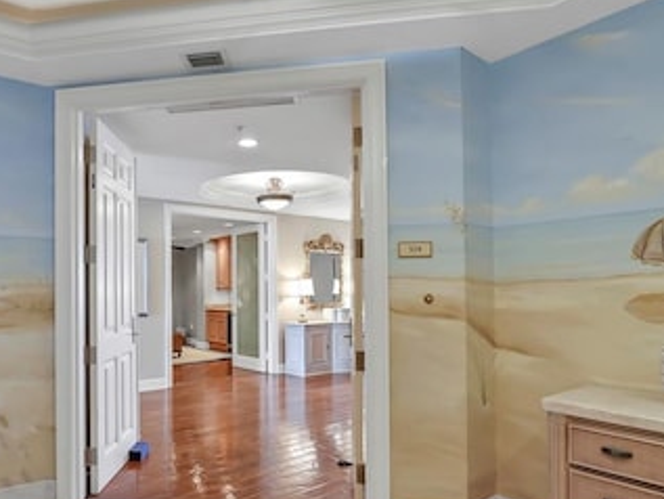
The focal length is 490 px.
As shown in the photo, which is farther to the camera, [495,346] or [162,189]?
[162,189]

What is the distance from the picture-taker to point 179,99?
2.83 metres

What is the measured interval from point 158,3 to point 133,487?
9.27 ft

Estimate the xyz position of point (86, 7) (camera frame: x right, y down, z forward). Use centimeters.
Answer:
(-129, -124, 249)

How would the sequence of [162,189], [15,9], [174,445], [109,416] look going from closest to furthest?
[15,9] → [109,416] → [174,445] → [162,189]

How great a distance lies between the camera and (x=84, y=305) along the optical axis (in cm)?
276

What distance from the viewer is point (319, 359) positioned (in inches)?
295

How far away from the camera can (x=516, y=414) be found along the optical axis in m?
2.82

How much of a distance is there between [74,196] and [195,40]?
1123mm

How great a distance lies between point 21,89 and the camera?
107 inches

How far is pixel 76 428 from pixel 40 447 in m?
0.24

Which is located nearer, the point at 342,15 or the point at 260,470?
the point at 342,15

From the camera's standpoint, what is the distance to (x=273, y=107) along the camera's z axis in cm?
343

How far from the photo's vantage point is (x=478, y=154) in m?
2.89

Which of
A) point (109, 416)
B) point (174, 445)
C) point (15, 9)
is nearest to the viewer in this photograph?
point (15, 9)

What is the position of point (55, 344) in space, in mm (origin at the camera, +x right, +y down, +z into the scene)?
(-1644, 561, 2614)

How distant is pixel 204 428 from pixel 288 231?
3.98 m

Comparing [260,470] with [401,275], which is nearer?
[401,275]

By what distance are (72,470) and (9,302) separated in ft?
3.46

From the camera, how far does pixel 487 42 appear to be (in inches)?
111

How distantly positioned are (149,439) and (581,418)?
3.29m

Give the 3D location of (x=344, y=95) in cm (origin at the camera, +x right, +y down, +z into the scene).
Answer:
(3, -97, 335)

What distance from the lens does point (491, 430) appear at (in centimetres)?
283
